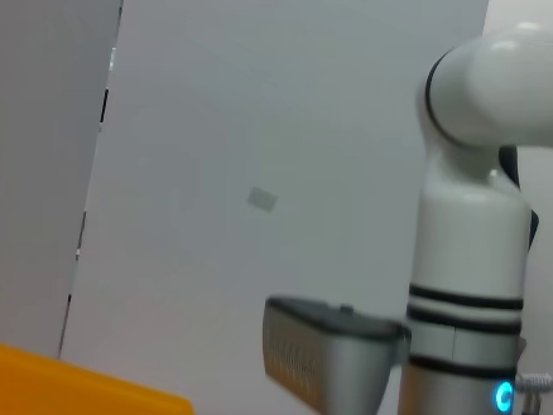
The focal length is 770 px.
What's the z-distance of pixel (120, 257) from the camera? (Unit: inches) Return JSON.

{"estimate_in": 34.8}

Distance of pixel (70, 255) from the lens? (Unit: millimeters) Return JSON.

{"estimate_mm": 875}

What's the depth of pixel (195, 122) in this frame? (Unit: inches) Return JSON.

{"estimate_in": 34.3}

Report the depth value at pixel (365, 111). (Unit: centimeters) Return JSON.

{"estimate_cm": 84.8}

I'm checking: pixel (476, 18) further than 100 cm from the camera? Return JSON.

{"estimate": false}

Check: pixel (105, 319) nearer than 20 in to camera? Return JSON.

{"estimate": false}

